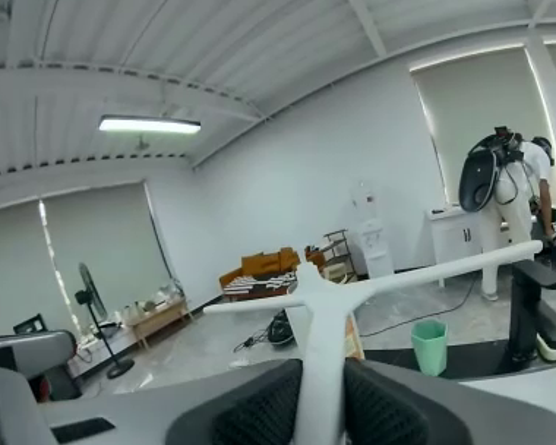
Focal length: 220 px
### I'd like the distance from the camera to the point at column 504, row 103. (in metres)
~1.76 m

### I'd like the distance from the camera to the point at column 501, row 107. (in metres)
~1.80 m

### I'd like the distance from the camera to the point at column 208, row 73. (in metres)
~2.57 m

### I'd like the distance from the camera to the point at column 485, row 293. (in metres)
~1.48 m

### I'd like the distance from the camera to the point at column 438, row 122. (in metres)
~2.32 m

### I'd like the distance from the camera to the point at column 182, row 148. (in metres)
~4.50 m

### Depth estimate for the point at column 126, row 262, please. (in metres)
~3.78 m

